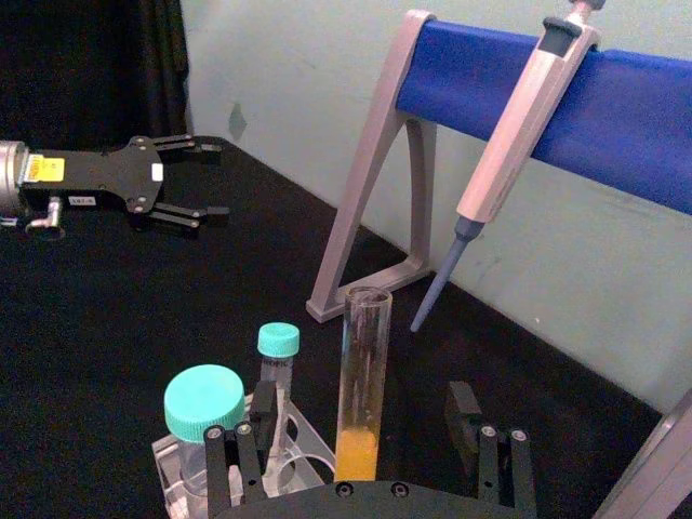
Q: How far is the test tube at (363, 357) from me, looking through this camera? Answer in a sentence.
A: The camera sees the test tube at (363, 357) at a depth of 16.6 cm.
Q: By how much does the camera's distance to the spot at (466, 140) exceed its distance to the spot at (149, 328)? Answer in a sentence.
A: Along the optical axis, the spot at (466, 140) is offset behind the spot at (149, 328) by 5.9 cm.
Q: Along the viewing direction, how far away is the spot at (294, 147)? Answer in a sentence.
A: The photo places the spot at (294, 147) at a depth of 67.7 cm.
Q: Depth to the spot at (573, 228), please. Answer in a sentence.
A: The photo places the spot at (573, 228) at a depth of 38.6 cm.
